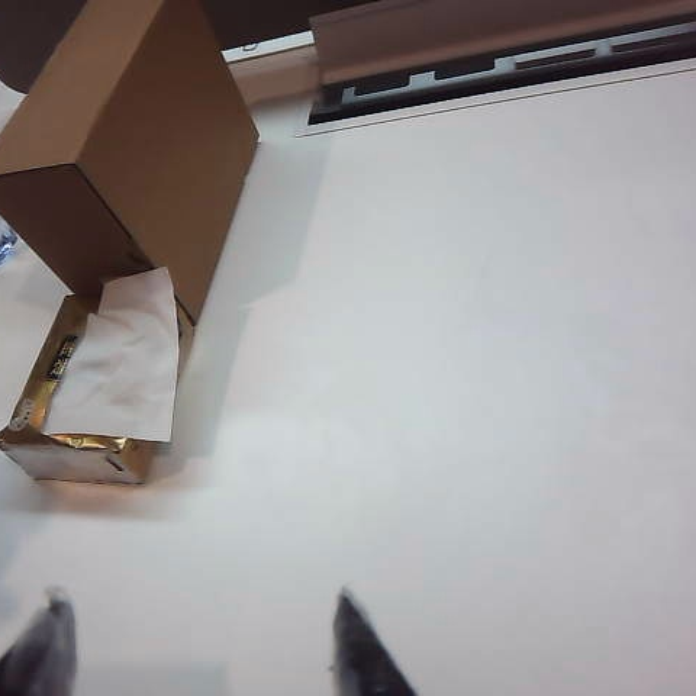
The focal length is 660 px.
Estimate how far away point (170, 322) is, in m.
0.476
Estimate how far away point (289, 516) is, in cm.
41.9
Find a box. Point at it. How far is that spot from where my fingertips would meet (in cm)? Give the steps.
Where the fingertips would meet: at (207, 602), depth: about 9.6 cm
Box: at (118, 166), depth: about 44.9 cm
Ahead = object depth - fingertip depth = 44.9 - 9.6 = 35.3 cm
Right of the fingertips: about -9.4 cm
Down from the fingertips: about -16.0 cm
Distance = sqrt(ahead^2 + right^2 + down^2) = sqrt(35.3^2 + (-9.4)^2 + (-16.0)^2) = 39.9 cm
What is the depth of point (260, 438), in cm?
46.0
